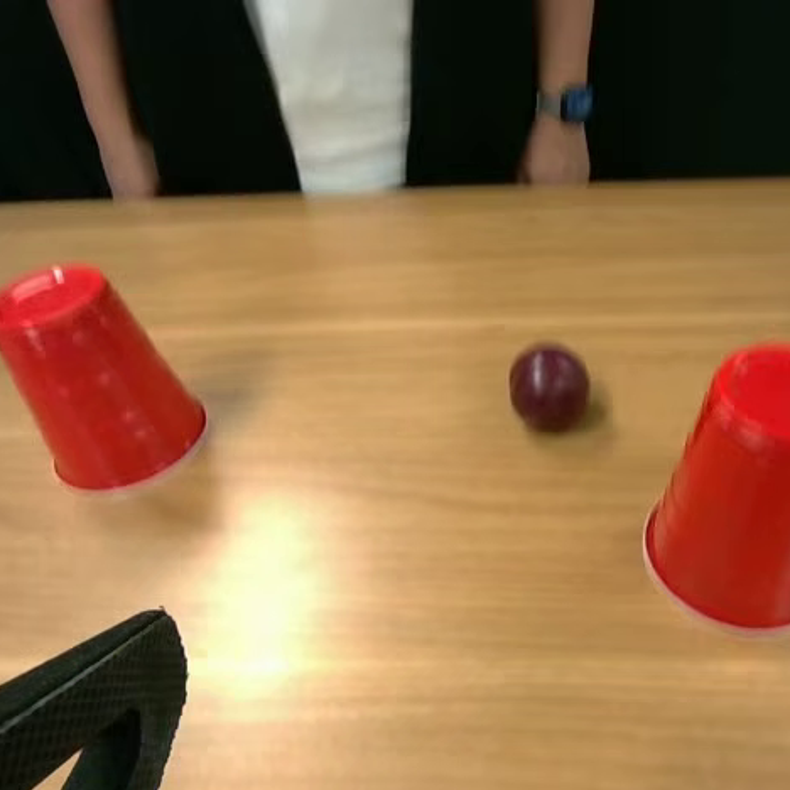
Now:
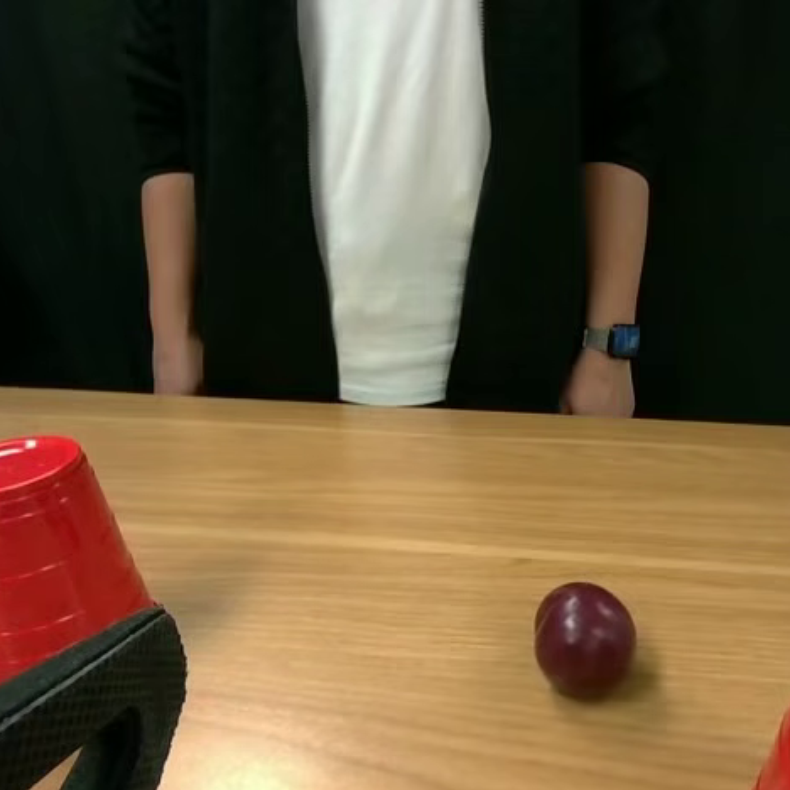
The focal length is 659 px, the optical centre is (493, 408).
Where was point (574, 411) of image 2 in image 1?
[532, 180]
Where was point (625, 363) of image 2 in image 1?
[579, 127]
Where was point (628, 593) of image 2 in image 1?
[585, 347]
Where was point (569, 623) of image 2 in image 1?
[536, 379]
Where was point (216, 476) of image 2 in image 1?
[207, 280]
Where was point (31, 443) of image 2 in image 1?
[57, 272]
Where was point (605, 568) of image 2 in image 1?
[565, 328]
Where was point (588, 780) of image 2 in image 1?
[556, 486]
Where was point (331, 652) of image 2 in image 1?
[347, 417]
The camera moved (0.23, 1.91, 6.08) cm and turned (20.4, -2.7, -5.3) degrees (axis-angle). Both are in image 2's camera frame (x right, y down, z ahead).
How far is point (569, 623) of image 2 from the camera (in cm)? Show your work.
Same point in image 1: (536, 379)
Lens distortion: small
Without the rotation = (536, 379) rotated by (-20.4, 2.7, 5.3) degrees = (562, 627)
Shift in x = 562 - 569 = -7 px, too small to triangulate
Depth ≈ 31.1 cm
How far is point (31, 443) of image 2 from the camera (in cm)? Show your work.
Same point in image 1: (57, 272)
Lens distortion: too large to triangulate
Depth ≈ 32.9 cm
